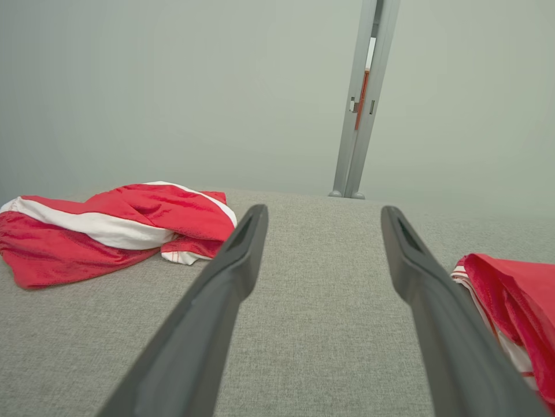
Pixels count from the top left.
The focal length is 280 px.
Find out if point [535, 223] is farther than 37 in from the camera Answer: No.
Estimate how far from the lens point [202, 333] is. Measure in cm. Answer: Maybe 6.6 cm.
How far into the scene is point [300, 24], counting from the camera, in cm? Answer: That's 61.0 cm.
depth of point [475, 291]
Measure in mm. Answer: Estimated at 239 mm.
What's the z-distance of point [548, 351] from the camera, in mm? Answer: It's roughly 180 mm from the lens.
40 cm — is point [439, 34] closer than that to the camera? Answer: No.
